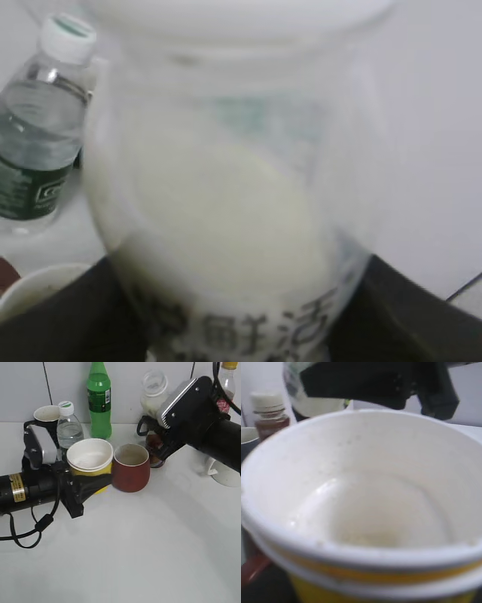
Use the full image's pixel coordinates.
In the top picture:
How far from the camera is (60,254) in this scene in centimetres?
27.0

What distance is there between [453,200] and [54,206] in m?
0.31

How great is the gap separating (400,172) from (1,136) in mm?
298

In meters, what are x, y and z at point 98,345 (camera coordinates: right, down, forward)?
(-0.026, 0.032, 0.067)

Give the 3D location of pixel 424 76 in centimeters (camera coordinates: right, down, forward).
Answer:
(14.7, -7.3, 30.2)

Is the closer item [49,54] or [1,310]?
[1,310]

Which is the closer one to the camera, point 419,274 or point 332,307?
point 332,307

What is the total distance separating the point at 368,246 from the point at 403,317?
28.9cm

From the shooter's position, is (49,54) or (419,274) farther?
(419,274)

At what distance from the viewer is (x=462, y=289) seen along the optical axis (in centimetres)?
31.8

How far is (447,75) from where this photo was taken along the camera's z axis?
0.29m

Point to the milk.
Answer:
(233,204)

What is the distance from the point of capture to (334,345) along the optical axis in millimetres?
98

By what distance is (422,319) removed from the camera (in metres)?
0.07

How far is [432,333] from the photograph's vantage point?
61mm

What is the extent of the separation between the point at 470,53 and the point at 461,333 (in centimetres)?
29.3

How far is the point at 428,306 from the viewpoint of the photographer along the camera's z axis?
0.07 m

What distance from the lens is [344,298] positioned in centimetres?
8.8
